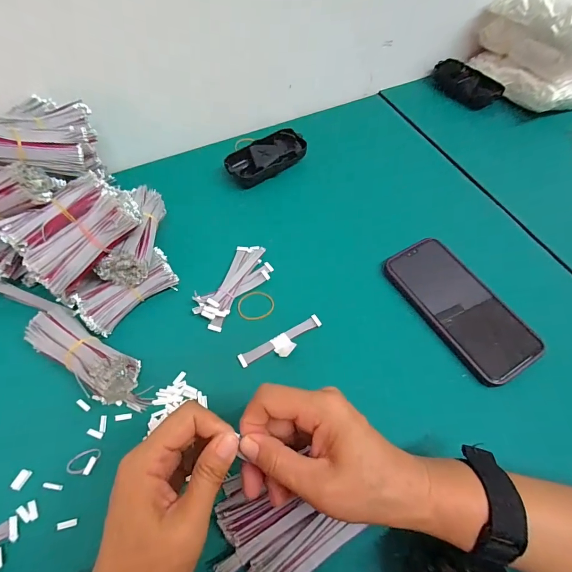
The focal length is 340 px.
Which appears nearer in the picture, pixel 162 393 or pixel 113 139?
pixel 162 393

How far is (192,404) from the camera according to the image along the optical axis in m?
0.220

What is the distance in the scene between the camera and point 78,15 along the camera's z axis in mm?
373

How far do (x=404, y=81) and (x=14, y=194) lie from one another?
22.37 inches

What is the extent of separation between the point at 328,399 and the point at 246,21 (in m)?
0.489

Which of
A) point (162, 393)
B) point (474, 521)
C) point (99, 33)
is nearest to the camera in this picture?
point (474, 521)

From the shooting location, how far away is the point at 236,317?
351 millimetres

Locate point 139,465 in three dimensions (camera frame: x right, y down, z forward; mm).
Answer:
(-84, 103, 195)

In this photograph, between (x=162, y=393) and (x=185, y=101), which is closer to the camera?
(x=162, y=393)

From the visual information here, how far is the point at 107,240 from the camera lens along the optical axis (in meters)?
0.298

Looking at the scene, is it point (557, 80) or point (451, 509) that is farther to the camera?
point (557, 80)

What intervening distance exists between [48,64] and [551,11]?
0.627 metres

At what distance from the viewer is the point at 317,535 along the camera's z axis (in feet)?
0.817

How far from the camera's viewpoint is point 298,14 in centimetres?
44.6

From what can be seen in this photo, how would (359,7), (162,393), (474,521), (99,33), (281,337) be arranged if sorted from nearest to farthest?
(474,521) < (162,393) < (281,337) < (99,33) < (359,7)

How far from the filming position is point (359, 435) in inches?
8.16

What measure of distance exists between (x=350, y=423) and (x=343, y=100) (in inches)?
19.60

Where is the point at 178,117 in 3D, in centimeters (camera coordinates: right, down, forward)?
(-15.1, -23.6, 47.6)

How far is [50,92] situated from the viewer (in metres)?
0.366

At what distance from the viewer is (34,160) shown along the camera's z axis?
11.80 inches

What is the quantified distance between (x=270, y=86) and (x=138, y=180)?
0.231m

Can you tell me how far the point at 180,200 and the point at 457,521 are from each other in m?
0.425

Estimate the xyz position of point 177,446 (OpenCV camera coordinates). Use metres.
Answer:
(-0.066, 0.098, 0.207)
